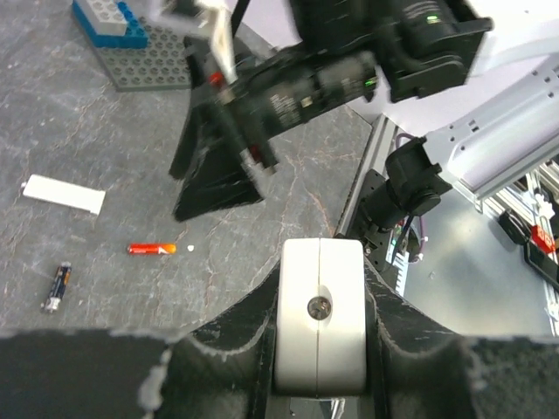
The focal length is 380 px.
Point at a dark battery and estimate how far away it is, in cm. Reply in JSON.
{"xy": [57, 292], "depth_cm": 30.2}
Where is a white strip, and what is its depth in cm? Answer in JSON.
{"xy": [46, 189], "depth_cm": 34.6}
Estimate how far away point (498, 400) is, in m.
0.031
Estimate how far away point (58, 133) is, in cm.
38.4
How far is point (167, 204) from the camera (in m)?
0.412
